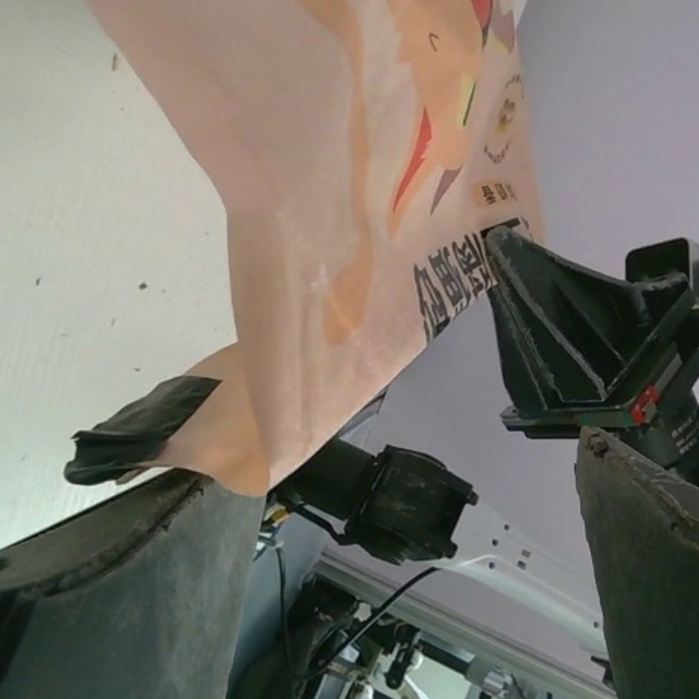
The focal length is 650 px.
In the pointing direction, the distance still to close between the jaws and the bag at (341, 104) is 0.03 m.
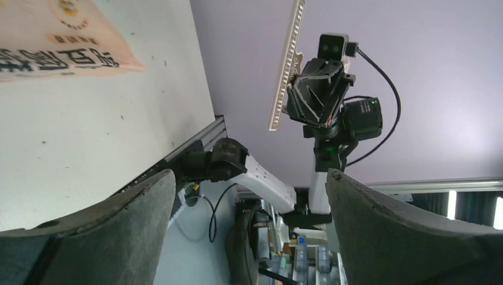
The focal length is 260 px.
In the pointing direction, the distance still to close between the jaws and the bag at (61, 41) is 0.14 m.
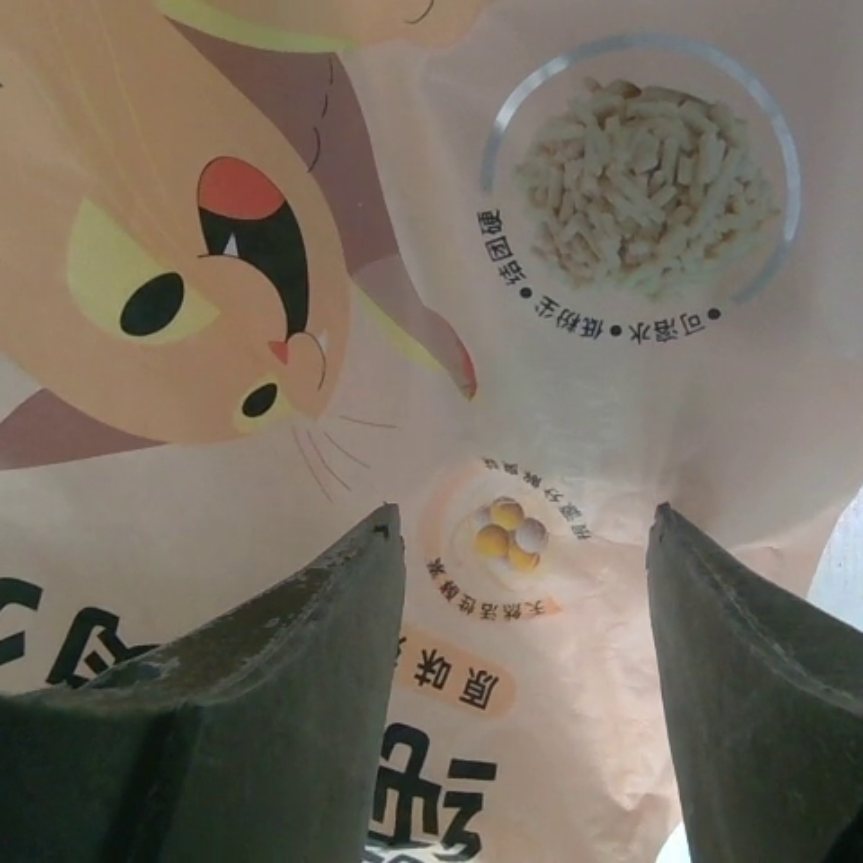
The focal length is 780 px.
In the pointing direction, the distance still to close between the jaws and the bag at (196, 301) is 0.04 m.
